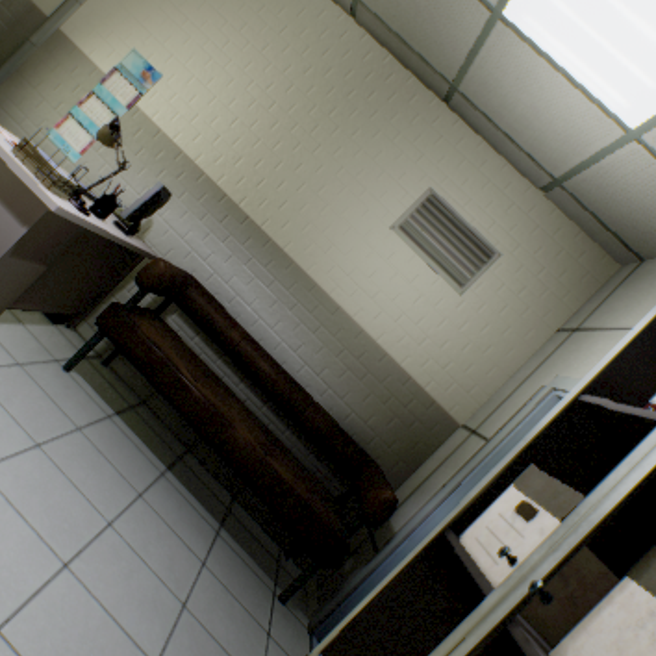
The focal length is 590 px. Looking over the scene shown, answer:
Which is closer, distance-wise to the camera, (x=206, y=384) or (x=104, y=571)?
(x=104, y=571)

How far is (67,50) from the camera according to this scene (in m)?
4.52

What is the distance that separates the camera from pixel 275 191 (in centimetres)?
457

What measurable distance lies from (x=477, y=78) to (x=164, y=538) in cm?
345

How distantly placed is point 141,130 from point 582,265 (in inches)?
140

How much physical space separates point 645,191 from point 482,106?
1229 mm

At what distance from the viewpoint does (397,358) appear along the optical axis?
15.1 feet

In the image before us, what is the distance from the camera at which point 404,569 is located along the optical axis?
1777 millimetres

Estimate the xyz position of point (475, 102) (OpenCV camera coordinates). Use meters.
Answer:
(1.03, -1.62, 4.28)

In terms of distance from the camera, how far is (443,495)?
12.3 feet

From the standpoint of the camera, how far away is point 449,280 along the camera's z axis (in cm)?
460

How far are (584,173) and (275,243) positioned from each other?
2184 mm

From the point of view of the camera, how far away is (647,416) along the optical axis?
4.79 feet

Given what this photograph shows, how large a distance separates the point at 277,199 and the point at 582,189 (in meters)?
2.16

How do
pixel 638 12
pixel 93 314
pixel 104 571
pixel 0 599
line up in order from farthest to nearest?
pixel 93 314, pixel 638 12, pixel 104 571, pixel 0 599

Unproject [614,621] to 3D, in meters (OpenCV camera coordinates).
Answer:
(0.52, 0.53, 1.18)

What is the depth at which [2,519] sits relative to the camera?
2.11 meters

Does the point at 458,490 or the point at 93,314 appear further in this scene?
the point at 93,314

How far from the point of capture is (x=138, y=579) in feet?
8.46

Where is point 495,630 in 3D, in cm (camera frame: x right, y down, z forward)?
(32, 59, 124)

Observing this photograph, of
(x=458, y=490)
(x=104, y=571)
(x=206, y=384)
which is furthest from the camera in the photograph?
(x=206, y=384)

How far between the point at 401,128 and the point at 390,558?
3078 mm
